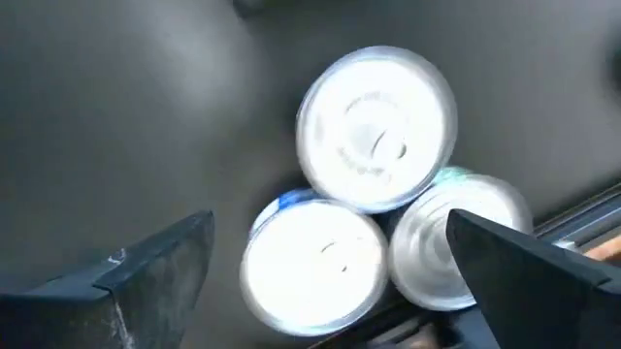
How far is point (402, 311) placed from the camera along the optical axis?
0.783 feet

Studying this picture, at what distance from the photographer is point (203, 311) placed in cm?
22.8

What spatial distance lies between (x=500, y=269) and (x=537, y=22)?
19.3 cm

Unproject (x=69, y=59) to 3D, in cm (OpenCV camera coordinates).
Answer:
(-14.2, -6.8, 18.3)

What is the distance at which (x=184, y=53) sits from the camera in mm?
187

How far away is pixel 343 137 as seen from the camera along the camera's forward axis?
0.171 metres

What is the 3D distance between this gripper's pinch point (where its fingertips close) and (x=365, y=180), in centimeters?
7.6

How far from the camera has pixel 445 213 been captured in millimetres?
193

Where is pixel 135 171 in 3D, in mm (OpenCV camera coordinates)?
(-113, -3, 201)

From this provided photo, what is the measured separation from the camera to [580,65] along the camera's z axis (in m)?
0.206

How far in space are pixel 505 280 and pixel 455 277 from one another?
0.132m

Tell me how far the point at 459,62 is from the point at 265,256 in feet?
0.565

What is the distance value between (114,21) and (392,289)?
25.3cm

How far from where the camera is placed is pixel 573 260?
6.9 cm

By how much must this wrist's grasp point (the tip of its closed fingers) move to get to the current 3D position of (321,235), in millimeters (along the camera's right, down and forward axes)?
(-4, 17, 80)

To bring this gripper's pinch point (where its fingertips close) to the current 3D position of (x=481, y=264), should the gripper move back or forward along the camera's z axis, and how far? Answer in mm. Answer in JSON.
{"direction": "back", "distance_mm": 21}

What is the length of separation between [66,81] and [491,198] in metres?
0.268

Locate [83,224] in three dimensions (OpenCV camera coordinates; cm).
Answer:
(-15.0, 3.2, 20.7)

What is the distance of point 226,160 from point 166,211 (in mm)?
54

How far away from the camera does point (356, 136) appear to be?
0.171m

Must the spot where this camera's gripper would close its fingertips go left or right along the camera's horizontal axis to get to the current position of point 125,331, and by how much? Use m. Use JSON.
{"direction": "left", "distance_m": 0.047}

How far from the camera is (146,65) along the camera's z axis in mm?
187
